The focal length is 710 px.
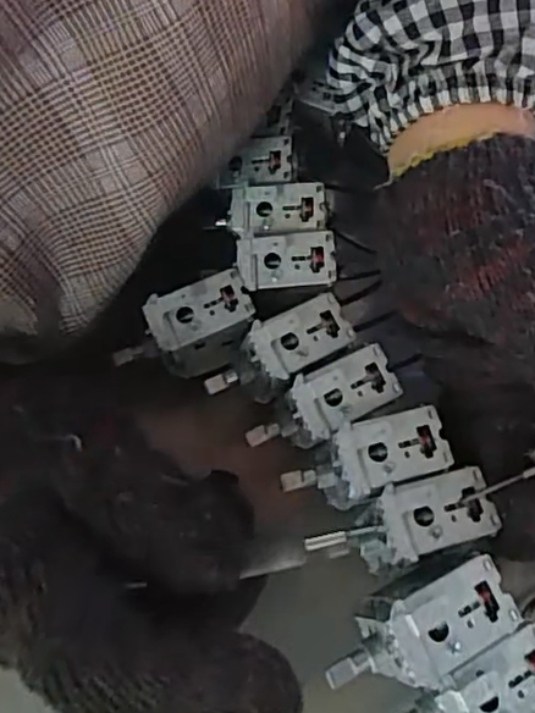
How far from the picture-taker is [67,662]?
0.19 metres

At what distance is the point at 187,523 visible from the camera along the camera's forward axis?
20.9 cm

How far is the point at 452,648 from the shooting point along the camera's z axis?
0.711 ft

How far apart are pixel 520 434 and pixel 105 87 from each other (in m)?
0.18

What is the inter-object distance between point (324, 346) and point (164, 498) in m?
0.09

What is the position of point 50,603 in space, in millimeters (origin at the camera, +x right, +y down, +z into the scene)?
(-54, 59, 196)

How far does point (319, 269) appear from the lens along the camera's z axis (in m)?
0.27

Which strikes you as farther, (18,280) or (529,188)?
(18,280)

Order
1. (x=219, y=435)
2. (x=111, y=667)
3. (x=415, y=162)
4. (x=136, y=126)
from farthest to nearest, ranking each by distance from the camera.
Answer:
(x=219, y=435) > (x=415, y=162) > (x=136, y=126) > (x=111, y=667)

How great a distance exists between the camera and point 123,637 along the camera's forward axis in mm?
194

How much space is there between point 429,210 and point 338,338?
6.2cm

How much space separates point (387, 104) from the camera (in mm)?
256

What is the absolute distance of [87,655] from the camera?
0.621 ft

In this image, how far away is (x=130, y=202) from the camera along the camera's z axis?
232mm

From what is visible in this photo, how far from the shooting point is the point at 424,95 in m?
0.24

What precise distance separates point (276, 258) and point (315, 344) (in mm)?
39

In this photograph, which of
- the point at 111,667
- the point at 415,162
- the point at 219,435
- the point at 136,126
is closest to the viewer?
the point at 111,667

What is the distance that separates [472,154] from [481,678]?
15.8 cm

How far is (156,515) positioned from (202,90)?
0.418 feet

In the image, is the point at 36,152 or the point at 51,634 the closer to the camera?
the point at 51,634

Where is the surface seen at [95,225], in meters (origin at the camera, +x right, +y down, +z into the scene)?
(-0.058, -0.047, 0.241)

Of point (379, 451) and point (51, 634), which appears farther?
point (379, 451)

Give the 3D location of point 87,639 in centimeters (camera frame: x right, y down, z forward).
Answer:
(-4.3, 6.6, 19.1)
